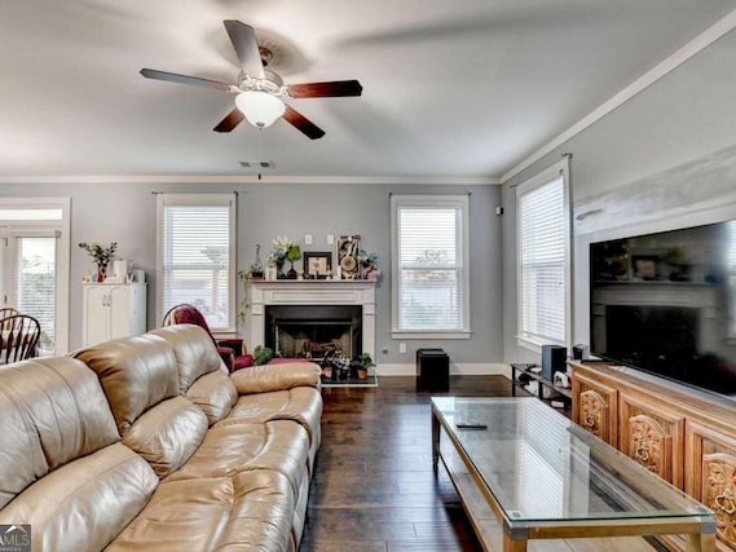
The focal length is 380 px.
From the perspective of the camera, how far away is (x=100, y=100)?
2875 mm

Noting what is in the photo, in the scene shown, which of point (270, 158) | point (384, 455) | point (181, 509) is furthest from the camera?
point (270, 158)

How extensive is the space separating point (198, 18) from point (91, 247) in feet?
12.7

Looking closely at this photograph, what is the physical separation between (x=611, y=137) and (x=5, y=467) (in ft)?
12.6

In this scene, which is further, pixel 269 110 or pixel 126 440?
pixel 269 110

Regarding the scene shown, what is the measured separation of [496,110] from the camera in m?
3.10

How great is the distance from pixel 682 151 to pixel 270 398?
10.1 ft

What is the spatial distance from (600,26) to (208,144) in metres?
3.38

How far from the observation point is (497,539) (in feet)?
5.94

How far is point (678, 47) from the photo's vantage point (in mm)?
2277

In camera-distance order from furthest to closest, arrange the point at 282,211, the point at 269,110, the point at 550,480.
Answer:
the point at 282,211, the point at 269,110, the point at 550,480

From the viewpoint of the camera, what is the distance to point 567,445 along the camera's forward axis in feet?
6.75

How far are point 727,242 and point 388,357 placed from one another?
12.4 ft

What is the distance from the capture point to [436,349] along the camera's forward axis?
498 cm

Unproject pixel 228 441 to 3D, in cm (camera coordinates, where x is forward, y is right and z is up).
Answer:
(193, -72, -86)

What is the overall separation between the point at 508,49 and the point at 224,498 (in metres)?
2.78

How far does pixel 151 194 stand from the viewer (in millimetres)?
4962

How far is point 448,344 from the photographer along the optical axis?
509cm

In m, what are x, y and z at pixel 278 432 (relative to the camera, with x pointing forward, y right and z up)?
(2.00, -0.48, -0.84)

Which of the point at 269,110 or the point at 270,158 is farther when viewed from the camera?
the point at 270,158

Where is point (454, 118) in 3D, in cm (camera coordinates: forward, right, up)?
(324, 74, 135)

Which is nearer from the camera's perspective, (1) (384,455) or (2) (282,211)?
(1) (384,455)

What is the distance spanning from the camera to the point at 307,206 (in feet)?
16.5
